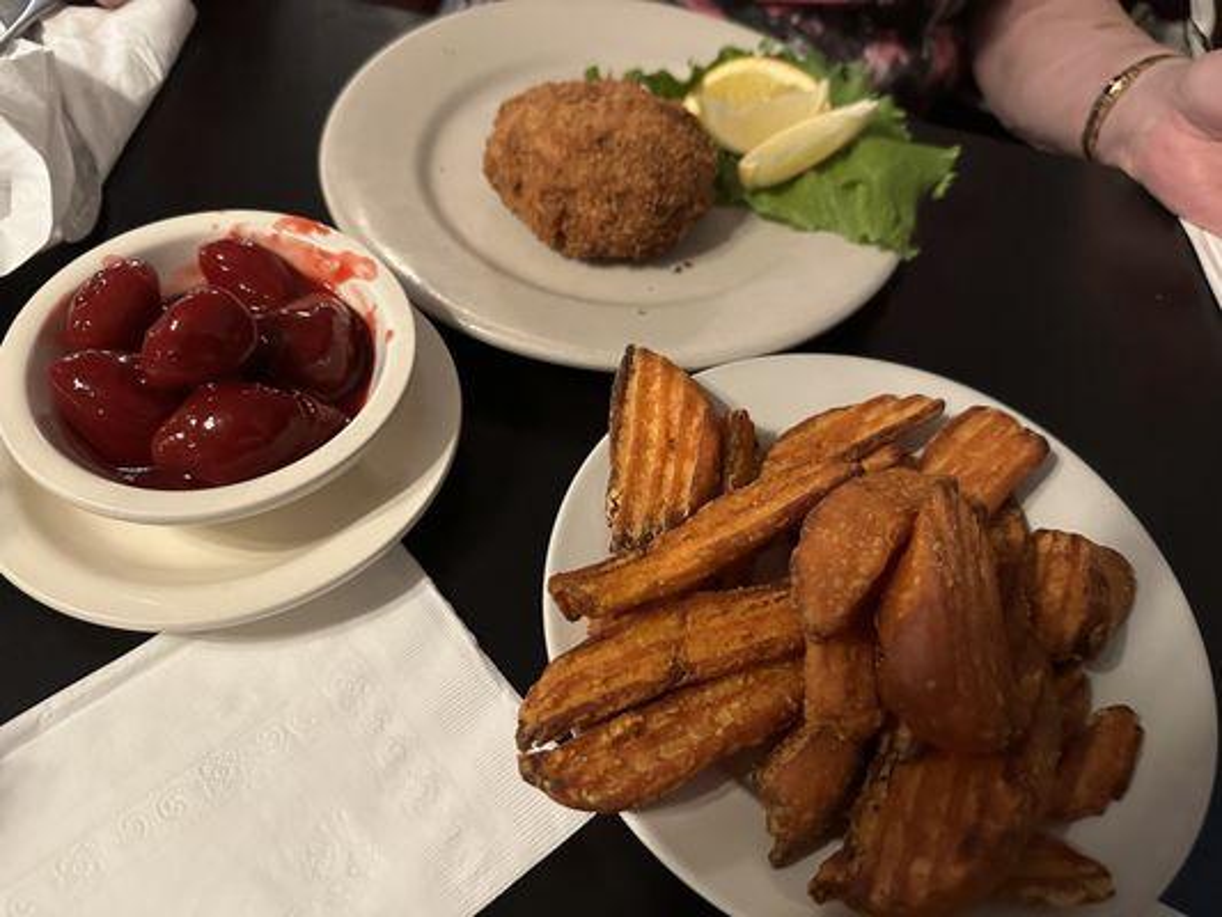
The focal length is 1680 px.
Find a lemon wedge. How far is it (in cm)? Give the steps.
Position in the image: (755, 102)
Opposite edges: (688, 111), (826, 88)
Size in pixels = √((826 - 688)² + (111 - 88)²) = 140 px
Physical size ≈ 5.2 cm
Depth = focal length · physical size / size in pixels = 1680 · 5.2 / 140 = 62.4 cm
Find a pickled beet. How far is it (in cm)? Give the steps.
Position in the image: (241, 432)
Opposite edges: (154, 445), (342, 416)
Size in pixels = √((342 - 154)² + (445 - 416)²) = 190 px
Physical size ≈ 5.0 cm
Depth = focal length · physical size / size in pixels = 1680 · 5.0 / 190 = 44.2 cm
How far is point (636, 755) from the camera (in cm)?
41.0
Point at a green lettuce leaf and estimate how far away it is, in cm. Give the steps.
Position in the image: (840, 182)
Opposite edges: (592, 67), (941, 196)
Size in pixels = √((941 - 592)² + (196 - 67)²) = 372 px
Physical size ≈ 13.4 cm
Depth = focal length · physical size / size in pixels = 1680 · 13.4 / 372 = 60.5 cm
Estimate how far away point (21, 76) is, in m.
0.568
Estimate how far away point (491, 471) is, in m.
0.509
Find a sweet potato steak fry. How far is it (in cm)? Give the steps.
Position in the image: (698, 544)
Opposite edges: (562, 610), (856, 468)
Size in pixels = √((856 - 562)² + (610 - 468)²) = 326 px
Physical size ≈ 8.4 cm
Depth = focal length · physical size / size in pixels = 1680 · 8.4 / 326 = 43.3 cm
